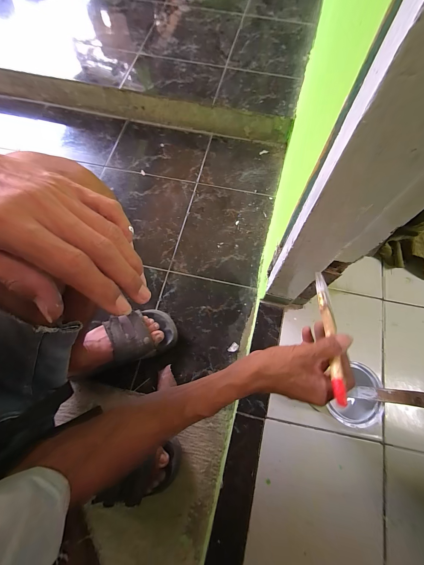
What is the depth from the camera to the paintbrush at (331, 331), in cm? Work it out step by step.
Edges: (319, 272), (342, 407)
Actual size across the line of sight ≈ 17.1 cm
Size in pixels = sqrt((342 - 319)^2 + (407 - 272)^2) = 137 px
Focal length ≈ 240 px
Depth = focal length * actual size / size in pixels = 240 * 17.1 / 137 = 30.0 cm
